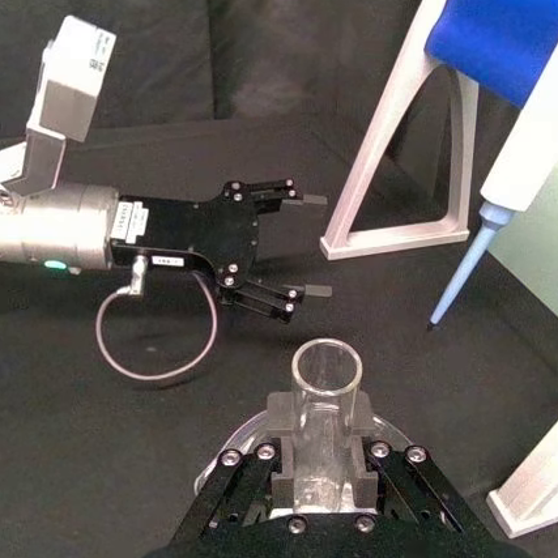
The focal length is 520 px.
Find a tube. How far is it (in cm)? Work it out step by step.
Position in the image: (312, 439)
Edges: (295, 425), (352, 425)
Size in pixels = 352 - 295 = 57 px
Actual size ≈ 1.6 cm
Distance from the camera = focal length * actual size / size in pixels = 520 * 1.6 / 57 = 14.6 cm
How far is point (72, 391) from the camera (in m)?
0.37
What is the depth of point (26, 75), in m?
0.66
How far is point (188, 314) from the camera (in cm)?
44.2
